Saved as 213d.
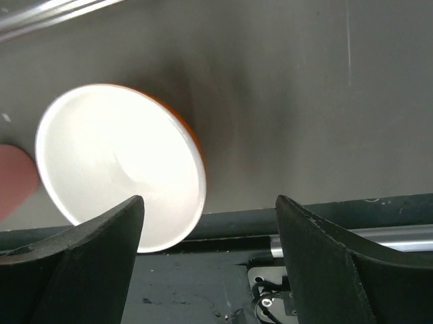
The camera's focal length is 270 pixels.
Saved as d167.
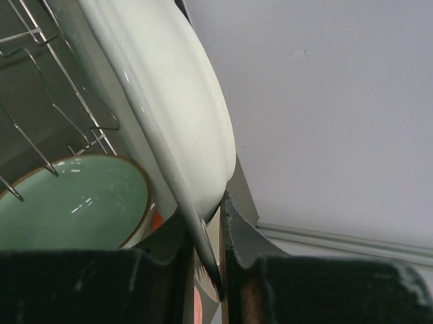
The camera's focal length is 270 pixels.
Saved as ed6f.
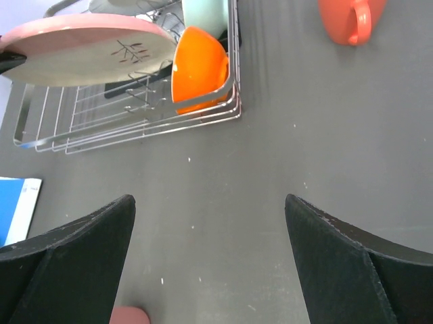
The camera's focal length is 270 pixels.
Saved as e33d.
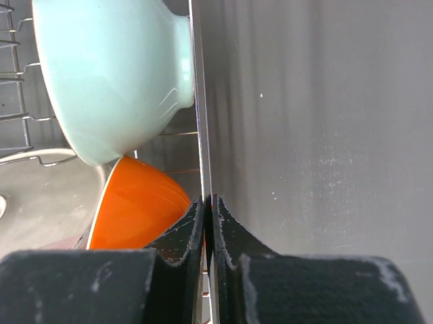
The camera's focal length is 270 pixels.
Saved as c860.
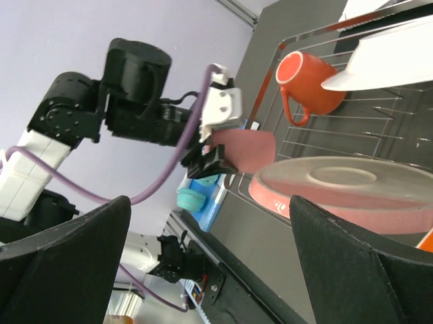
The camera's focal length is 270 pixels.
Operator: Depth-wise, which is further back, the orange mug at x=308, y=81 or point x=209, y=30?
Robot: point x=209, y=30
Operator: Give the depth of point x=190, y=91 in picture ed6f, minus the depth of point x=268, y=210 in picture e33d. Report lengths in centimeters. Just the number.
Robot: 8.7
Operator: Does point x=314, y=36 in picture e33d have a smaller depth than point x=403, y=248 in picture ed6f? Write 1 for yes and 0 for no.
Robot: 0
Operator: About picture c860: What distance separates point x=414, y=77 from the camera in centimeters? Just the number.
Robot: 21.9
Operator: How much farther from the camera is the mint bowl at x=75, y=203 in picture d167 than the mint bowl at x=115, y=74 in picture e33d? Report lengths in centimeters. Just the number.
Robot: 10.9
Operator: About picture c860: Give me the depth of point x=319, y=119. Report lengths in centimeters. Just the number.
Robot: 51.2
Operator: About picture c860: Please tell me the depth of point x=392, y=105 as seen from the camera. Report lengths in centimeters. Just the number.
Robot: 39.7
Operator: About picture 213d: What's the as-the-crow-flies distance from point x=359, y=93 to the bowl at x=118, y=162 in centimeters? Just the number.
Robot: 17.9
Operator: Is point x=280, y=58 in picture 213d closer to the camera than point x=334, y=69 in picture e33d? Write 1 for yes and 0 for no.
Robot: 1
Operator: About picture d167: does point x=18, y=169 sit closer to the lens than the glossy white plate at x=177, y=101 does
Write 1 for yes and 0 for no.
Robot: 0
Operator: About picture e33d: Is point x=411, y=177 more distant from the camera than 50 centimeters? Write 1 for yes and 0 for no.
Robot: 0
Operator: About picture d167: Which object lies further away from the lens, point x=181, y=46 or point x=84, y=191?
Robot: point x=84, y=191
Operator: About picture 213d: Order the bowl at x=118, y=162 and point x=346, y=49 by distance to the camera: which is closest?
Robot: point x=346, y=49
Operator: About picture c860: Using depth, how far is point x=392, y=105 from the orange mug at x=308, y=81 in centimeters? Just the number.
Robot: 13.0
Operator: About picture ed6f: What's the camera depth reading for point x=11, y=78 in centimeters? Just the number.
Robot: 32.9
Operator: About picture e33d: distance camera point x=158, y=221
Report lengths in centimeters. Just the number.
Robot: 13.2
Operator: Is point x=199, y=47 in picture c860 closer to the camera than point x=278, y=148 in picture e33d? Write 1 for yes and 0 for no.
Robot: 0
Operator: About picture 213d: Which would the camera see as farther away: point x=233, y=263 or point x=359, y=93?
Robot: point x=233, y=263
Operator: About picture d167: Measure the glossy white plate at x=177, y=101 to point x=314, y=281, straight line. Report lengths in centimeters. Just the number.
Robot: 8.4
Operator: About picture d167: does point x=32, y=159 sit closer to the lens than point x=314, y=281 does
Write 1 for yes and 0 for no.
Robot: 0
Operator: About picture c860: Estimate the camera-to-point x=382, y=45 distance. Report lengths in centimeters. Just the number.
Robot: 25.7
